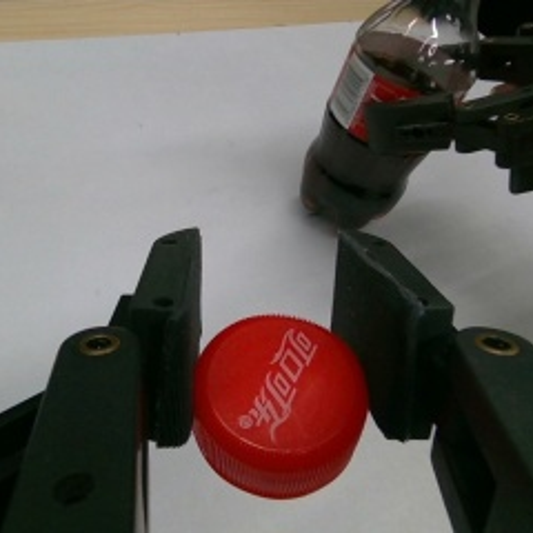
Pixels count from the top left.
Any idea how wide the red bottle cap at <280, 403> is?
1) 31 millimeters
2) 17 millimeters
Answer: 1)
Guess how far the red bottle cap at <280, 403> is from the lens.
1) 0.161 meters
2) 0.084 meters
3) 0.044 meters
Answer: 2)
